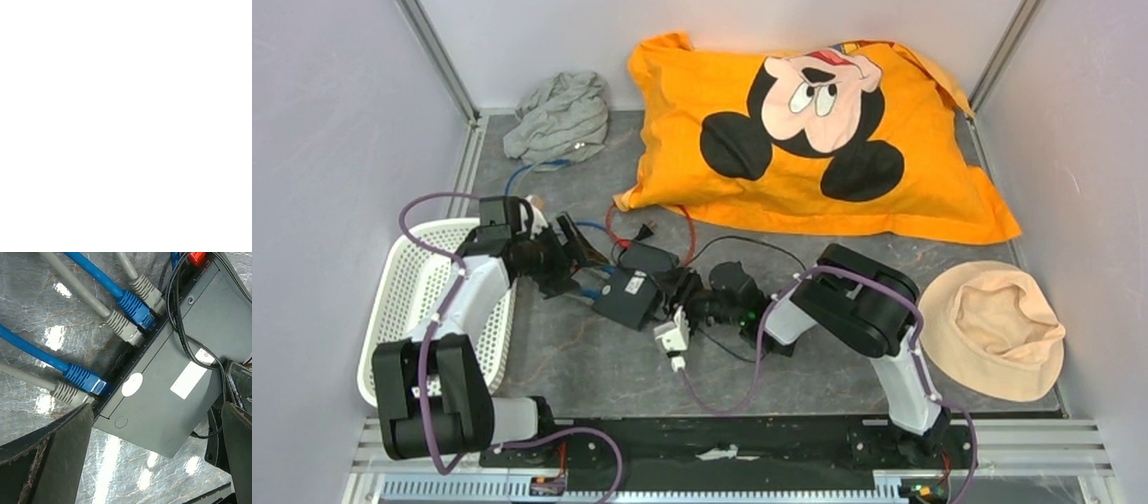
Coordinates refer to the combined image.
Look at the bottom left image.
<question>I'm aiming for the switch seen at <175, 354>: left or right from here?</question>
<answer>right</answer>
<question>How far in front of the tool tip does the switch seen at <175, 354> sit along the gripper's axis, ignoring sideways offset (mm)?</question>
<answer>approx. 62 millimeters</answer>
